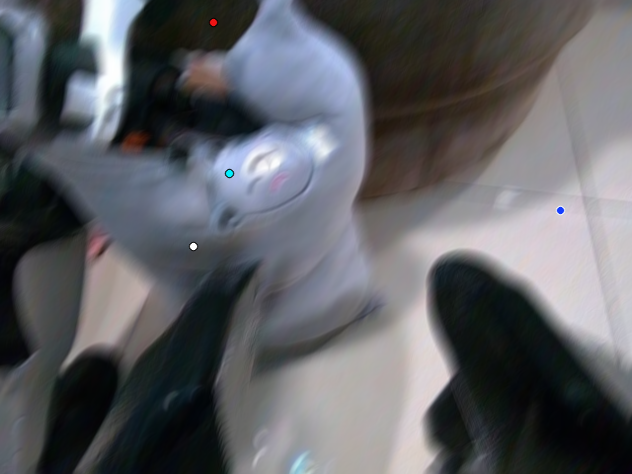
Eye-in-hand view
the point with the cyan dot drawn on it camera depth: 26.5 centimeters
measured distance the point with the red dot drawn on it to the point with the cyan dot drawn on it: 14.0 centimeters
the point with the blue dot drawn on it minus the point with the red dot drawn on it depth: 26.6 centimeters
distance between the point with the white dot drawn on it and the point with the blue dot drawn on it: 53.8 centimeters
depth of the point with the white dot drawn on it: 29.1 centimeters
